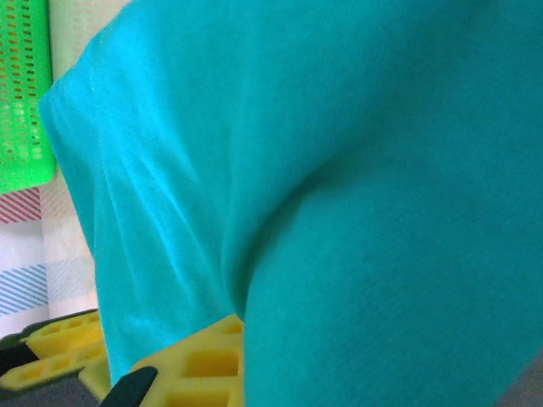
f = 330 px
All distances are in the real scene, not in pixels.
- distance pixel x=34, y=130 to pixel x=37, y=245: 338mm
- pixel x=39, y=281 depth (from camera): 618mm
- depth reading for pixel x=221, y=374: 72mm
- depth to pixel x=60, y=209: 401mm
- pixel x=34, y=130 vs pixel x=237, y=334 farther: Pixel x=34, y=130
